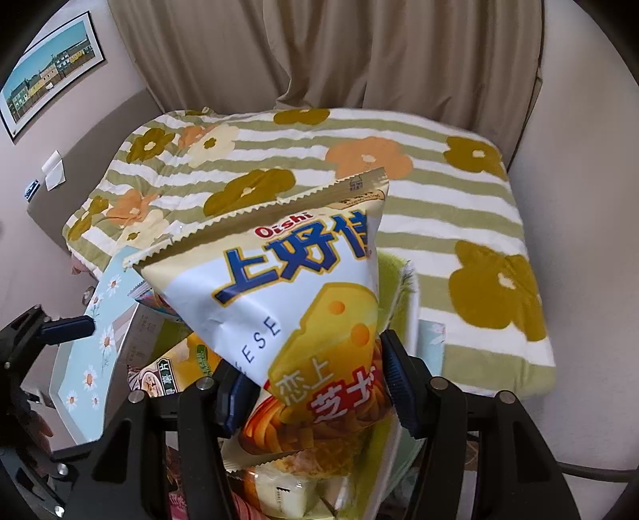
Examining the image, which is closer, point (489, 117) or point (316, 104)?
point (489, 117)

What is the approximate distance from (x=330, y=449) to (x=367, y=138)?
911mm

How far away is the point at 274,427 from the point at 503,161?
1310mm

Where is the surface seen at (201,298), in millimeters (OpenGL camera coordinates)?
(-37, -8, -70)

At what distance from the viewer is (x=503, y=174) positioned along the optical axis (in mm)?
631

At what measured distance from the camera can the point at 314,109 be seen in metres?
0.944

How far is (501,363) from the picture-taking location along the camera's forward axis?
0.332m

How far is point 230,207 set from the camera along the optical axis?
70.5 centimetres

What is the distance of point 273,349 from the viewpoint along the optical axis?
6.9 cm

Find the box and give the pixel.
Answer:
[104, 320]

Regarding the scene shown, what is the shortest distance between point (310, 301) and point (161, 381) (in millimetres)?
137

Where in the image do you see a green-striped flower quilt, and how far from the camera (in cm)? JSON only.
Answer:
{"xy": [439, 209], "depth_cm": 59.3}

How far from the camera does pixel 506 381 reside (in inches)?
12.59

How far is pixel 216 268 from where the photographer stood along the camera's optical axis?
0.073 metres

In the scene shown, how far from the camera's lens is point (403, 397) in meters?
0.075

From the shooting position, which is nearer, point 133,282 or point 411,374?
point 411,374

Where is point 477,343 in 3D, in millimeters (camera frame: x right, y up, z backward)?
(285, -127, -365)

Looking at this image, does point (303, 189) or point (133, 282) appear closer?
point (133, 282)

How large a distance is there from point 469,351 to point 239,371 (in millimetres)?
424
